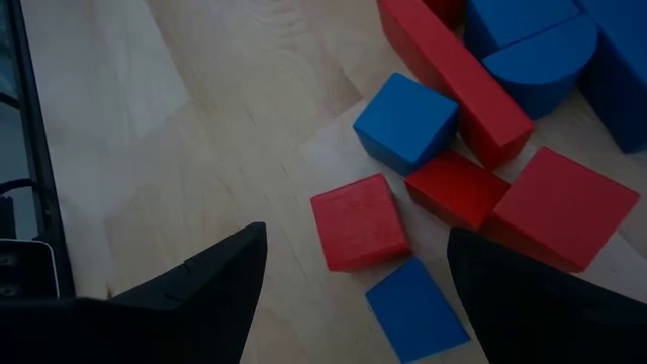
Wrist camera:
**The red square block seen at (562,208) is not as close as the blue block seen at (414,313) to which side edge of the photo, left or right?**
left

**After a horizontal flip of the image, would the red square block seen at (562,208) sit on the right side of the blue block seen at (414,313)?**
no

